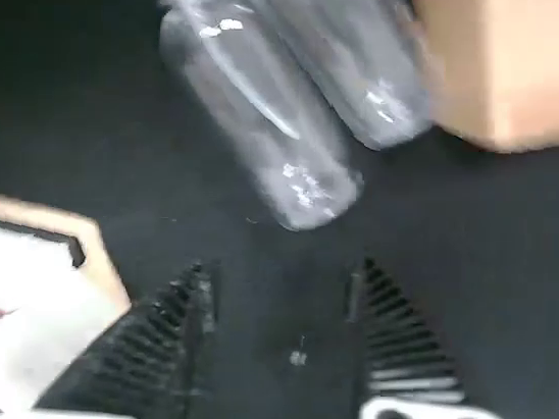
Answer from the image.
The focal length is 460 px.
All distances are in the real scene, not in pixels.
Question: What is the direct line distance between the spot at pixel x=347, y=72 and the spot at pixel x=506, y=301?
Answer: 16.6 cm

Question: Find the real distance, not the image one, between the spot at pixel x=486, y=297 and the spot at pixel x=354, y=23.
Answer: 16.9 cm

Question: From where the camera is, is the spot at pixel x=486, y=297 the more distant one compared to the spot at pixel x=60, y=188? Answer yes or no.
Answer: Yes

Question: how far away is the spot at pixel x=425, y=397 from the camera in this shot
Answer: 8.4 cm

Question: Estimate the distance from the camera to the spot at pixel x=347, y=72.
Answer: 17.5 cm

Question: Which of these two is further from the camera: the spot at pixel x=408, y=189, the spot at pixel x=354, y=23?
Answer: The spot at pixel x=408, y=189

